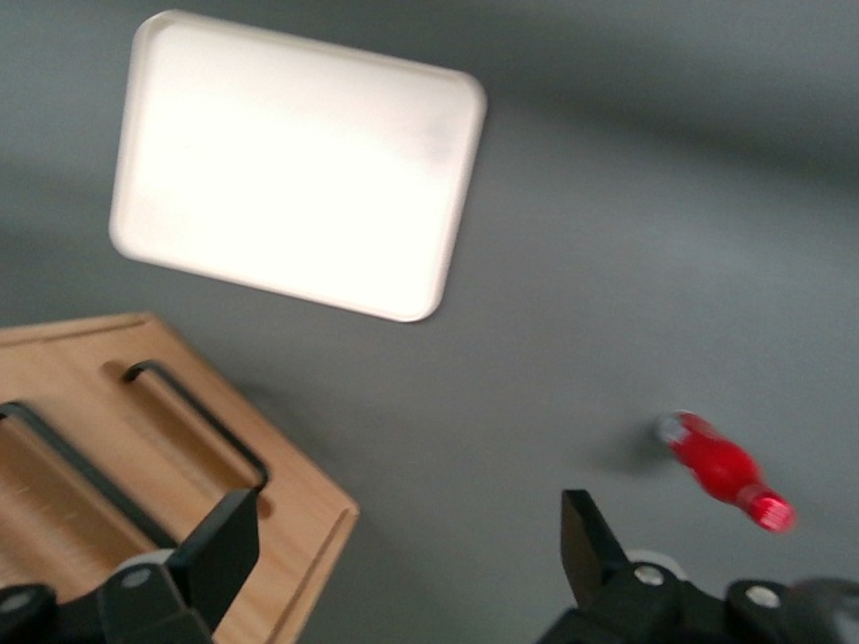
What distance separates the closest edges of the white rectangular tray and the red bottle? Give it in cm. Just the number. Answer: 27.8
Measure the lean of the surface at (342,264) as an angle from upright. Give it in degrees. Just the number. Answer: 90
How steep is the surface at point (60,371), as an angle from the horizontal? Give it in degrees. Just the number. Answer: 89
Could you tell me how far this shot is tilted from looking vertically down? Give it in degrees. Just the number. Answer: 9
